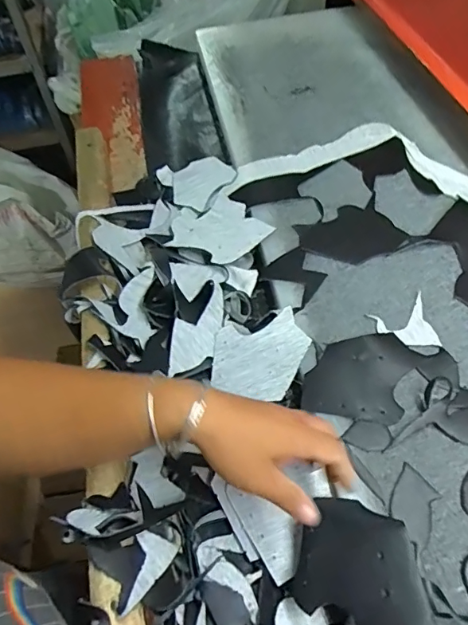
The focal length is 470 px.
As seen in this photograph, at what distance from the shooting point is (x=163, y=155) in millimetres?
769

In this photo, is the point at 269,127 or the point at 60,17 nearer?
the point at 269,127

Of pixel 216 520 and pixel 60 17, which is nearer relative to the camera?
pixel 216 520

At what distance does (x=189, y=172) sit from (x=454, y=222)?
399 mm

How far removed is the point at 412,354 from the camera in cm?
51.2

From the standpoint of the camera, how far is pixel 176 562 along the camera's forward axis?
1.340 feet

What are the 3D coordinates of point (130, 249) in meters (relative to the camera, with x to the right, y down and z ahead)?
(-0.139, -0.084, 0.632)

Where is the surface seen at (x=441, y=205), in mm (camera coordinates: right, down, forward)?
(279, -144, 631)

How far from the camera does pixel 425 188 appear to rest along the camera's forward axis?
65.5 centimetres

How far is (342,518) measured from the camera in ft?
1.327

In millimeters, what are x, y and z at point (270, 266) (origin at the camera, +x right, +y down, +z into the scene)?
(46, -59, 599)

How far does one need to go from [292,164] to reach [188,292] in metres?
0.281

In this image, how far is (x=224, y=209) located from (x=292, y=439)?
39.6cm

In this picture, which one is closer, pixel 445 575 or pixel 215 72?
pixel 445 575

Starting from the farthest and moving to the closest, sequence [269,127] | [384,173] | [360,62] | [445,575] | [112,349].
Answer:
1. [360,62]
2. [269,127]
3. [384,173]
4. [112,349]
5. [445,575]

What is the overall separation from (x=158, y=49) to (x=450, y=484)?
917 mm

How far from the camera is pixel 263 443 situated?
352mm

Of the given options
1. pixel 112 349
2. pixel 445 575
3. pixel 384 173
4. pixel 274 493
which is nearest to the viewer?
pixel 274 493

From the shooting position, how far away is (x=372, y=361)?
0.505 meters

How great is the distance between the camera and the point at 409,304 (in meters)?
0.543

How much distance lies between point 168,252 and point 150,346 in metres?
0.135

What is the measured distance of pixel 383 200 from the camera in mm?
646

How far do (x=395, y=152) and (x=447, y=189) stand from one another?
0.327 feet
